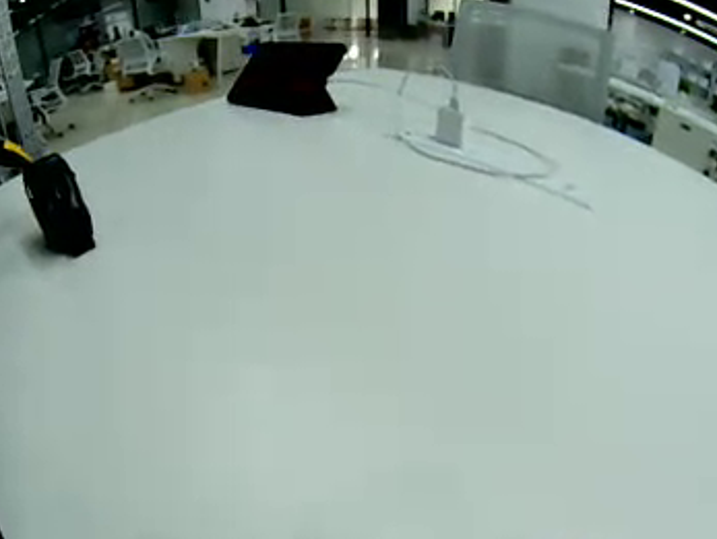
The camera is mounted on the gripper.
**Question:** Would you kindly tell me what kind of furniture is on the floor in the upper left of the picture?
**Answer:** There are office chairs with wheels in that area, near some desks.

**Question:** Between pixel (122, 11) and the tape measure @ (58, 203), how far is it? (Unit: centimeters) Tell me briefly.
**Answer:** The distance from the tape measure @ (58, 203) to pixel (122, 11) is 608.5 cm.

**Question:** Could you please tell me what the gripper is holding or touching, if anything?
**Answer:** Nothing that can be seen.

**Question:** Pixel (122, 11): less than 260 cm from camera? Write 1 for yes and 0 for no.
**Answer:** 0

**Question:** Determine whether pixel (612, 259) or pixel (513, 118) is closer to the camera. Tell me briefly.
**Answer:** Looking at pixel (612, 259) and pixel (513, 118), what sits nearer the lens is pixel (612, 259).

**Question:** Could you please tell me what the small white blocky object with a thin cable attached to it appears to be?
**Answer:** It looks like a white power adapter or charger with its cable.

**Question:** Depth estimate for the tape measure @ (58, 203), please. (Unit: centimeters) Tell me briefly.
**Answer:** In camera coordinates, the tape measure @ (58, 203) has a depth of 33.5 cm.

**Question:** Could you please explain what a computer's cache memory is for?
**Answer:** Cache memory keeps frequently used data close to the processor so that it can be accessed more quickly.

